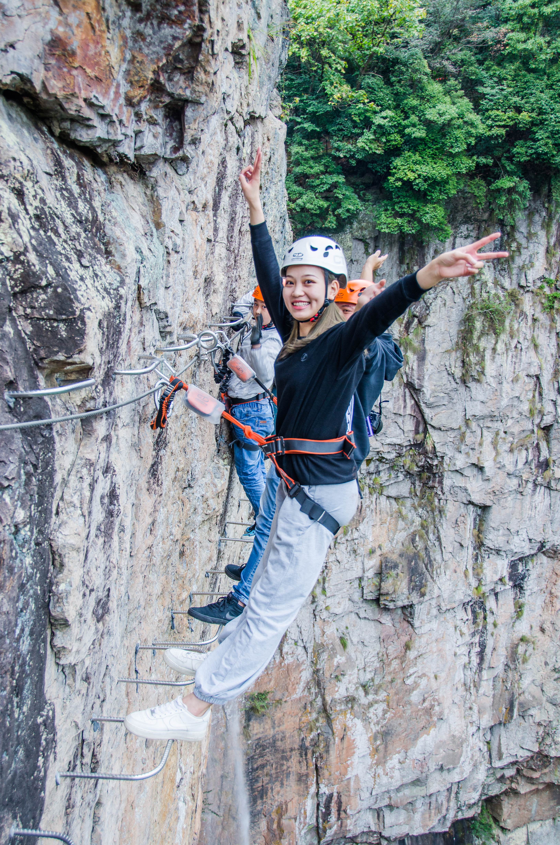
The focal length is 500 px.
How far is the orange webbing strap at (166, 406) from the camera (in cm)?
249.0
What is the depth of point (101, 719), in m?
2.19
